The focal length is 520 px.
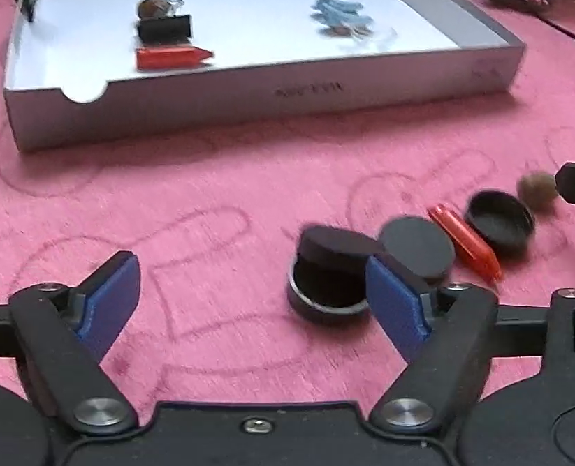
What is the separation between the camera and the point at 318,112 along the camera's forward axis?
0.891 ft

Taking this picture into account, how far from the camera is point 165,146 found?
24.4 cm

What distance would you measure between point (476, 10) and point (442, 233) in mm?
201

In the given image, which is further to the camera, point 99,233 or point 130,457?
point 99,233

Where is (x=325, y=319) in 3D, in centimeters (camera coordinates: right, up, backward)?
(1.4, -3.1, -18.5)

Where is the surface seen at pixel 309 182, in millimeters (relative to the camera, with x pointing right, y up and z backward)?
(10, 23, -239)

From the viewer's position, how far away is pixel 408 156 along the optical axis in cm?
26.0

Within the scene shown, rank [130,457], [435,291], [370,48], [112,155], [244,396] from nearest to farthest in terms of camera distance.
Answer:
[130,457], [435,291], [244,396], [112,155], [370,48]

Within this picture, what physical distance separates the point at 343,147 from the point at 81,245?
13.5cm

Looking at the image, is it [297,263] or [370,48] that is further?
[370,48]

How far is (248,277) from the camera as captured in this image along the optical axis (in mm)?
199

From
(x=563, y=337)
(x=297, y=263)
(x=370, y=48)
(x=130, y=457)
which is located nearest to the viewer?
(x=130, y=457)

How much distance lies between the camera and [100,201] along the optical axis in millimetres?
217

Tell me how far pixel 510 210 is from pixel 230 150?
13.6cm

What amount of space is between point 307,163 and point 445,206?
69 millimetres

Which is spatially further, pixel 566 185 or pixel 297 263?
pixel 566 185

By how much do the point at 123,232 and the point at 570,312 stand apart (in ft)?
0.55

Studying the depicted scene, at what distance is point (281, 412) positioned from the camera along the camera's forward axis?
0.07 meters

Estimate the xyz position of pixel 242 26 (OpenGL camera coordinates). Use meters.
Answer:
(-0.030, 0.142, -0.339)

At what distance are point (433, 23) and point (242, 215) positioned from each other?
0.835 feet

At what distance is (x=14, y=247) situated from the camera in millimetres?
193

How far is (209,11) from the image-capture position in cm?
35.1

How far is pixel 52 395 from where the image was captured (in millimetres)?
66
